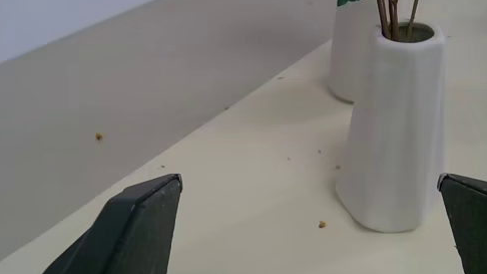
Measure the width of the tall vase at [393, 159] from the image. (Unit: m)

~0.062 metres

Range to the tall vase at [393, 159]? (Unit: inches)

~10.0 inches

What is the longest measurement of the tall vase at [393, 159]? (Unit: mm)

~145 millimetres

